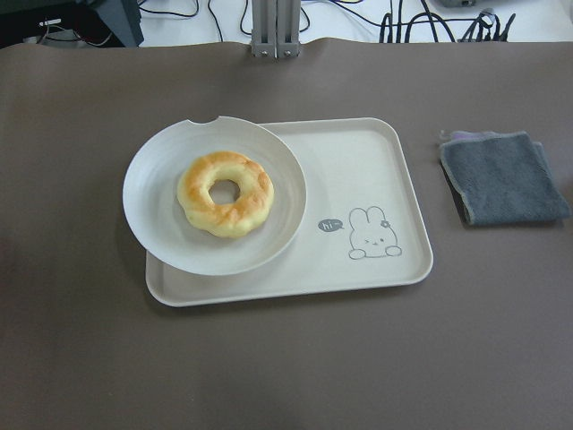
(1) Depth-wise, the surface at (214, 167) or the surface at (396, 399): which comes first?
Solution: the surface at (396, 399)
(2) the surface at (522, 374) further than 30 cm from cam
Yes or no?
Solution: yes
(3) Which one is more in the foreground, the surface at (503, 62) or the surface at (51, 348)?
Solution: the surface at (51, 348)
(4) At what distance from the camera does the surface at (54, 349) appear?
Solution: 40 cm
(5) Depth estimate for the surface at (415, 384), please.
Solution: 40 cm
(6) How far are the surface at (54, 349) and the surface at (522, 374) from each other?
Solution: 46 cm
